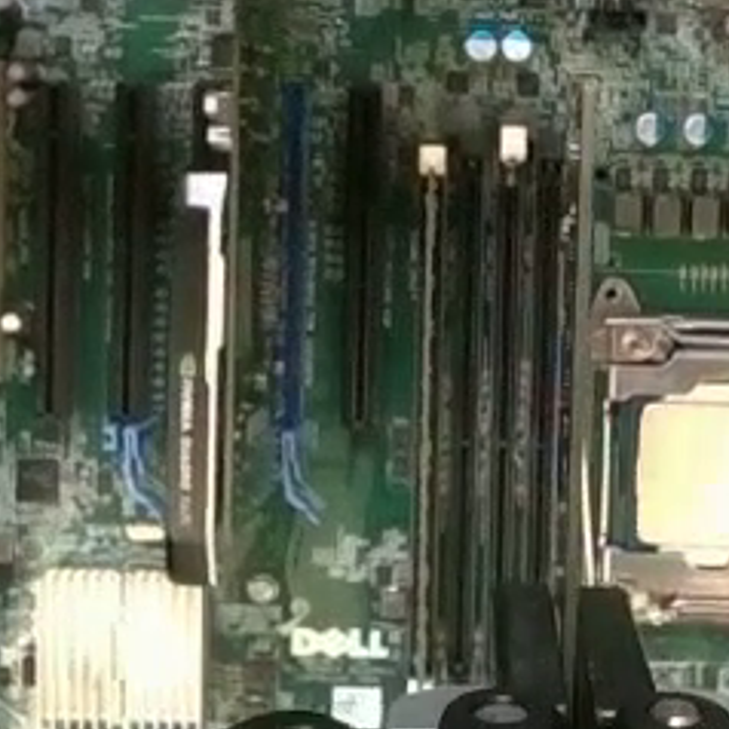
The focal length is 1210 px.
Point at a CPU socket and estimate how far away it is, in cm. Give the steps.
Position in the image: (721, 497)
Opposite edges: (721, 621), (726, 321)
Apparent size = √((726 − 721)² + (621 − 321)²) = 300 px
Actual size ≈ 8.1 cm
Distance from the camera = focal length × actual size / apparent size = 1210 × 8.1 / 300 = 32.7 cm
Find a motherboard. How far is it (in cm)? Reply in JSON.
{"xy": [326, 286], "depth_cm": 32.5}
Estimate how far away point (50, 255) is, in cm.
31.4
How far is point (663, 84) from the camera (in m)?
0.325
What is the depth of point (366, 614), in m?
0.328
